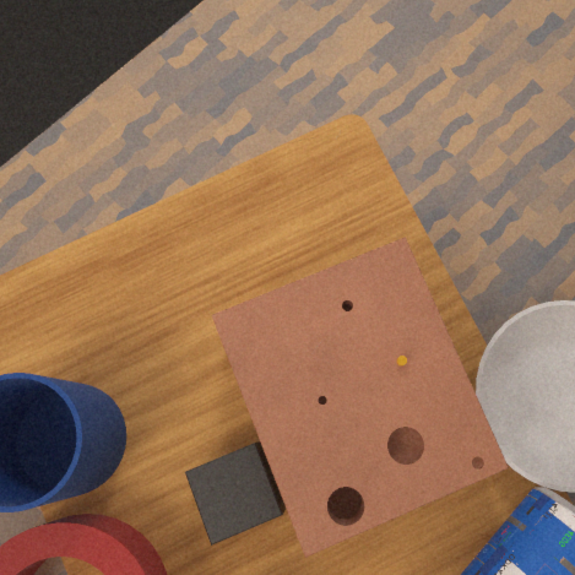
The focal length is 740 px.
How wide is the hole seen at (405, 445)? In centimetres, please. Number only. 2.1
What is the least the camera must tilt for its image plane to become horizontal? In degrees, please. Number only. 11
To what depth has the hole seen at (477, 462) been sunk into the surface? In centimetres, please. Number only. 0.4
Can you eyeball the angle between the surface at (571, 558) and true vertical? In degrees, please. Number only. 80
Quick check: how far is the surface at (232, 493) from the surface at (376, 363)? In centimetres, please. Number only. 11.9
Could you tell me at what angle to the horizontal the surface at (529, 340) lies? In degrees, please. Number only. 38
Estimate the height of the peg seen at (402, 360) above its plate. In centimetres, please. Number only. 0.7
